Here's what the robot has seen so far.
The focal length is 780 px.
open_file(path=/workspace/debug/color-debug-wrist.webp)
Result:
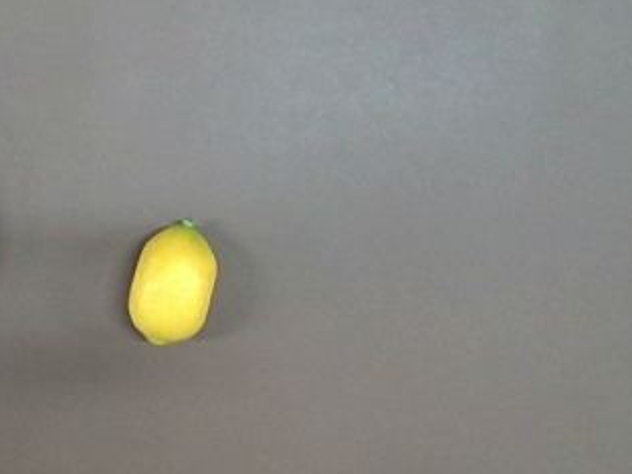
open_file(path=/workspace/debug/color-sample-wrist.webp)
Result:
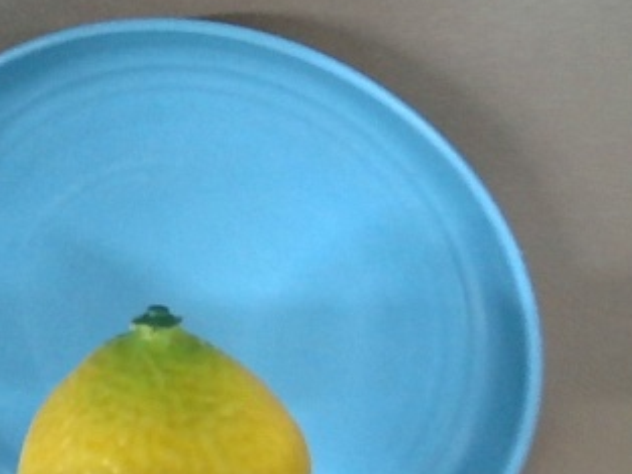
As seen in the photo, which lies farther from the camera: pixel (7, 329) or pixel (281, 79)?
Pixel (7, 329).
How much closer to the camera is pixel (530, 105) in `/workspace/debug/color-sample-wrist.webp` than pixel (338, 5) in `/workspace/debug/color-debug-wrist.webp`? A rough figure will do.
37cm.
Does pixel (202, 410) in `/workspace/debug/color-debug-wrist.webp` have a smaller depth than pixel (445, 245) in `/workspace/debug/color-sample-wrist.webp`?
No.
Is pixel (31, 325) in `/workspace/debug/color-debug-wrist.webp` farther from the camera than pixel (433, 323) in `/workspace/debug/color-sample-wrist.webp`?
Yes.
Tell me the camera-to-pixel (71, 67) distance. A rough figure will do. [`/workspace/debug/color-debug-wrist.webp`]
57cm.
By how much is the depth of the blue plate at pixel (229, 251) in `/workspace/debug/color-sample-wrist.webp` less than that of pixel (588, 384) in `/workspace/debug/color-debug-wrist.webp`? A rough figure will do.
42cm.
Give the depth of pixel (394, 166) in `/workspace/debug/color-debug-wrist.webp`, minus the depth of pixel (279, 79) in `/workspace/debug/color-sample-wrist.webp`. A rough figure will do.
41cm.
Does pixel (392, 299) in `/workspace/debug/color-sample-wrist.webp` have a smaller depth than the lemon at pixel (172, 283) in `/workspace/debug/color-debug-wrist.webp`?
Yes.
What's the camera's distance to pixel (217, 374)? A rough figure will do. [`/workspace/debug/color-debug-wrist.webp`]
61cm.
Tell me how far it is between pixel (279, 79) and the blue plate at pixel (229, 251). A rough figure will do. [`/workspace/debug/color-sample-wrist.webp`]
5cm.
